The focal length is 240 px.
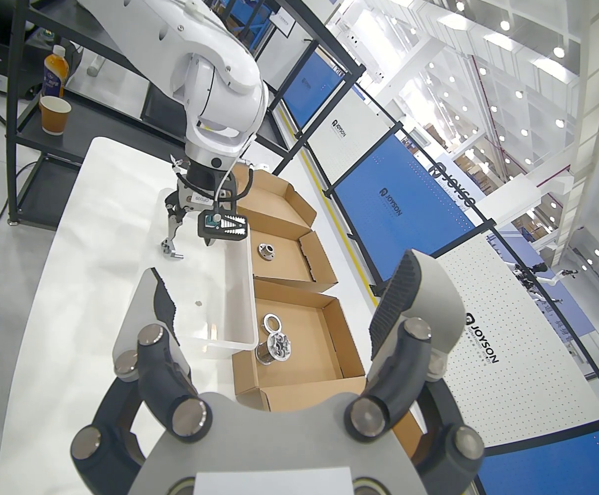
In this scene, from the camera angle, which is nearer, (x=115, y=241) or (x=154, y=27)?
(x=154, y=27)

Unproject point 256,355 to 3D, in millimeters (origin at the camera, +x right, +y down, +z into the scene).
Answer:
(-90, 219, 480)

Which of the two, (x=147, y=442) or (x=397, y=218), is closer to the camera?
(x=147, y=442)

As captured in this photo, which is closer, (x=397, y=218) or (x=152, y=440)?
(x=152, y=440)

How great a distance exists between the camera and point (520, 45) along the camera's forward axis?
10.316 ft

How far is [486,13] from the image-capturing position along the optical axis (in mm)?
3406

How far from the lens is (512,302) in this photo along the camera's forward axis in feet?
5.988

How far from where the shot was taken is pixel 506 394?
1.628 m

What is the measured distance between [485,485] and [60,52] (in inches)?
125.93

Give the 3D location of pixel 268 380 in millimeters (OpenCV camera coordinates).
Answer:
(-64, 261, 470)

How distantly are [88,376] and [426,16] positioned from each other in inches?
250.34

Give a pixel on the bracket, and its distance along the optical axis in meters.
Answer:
(171, 253), 0.451 meters

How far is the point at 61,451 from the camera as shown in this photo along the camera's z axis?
0.233 m

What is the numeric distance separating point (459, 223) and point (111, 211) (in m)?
3.002

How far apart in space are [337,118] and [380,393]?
4.790m

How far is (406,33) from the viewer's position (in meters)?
4.806

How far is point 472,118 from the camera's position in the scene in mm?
5118

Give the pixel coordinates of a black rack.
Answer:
[15,105]

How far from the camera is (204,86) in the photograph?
26.4 centimetres
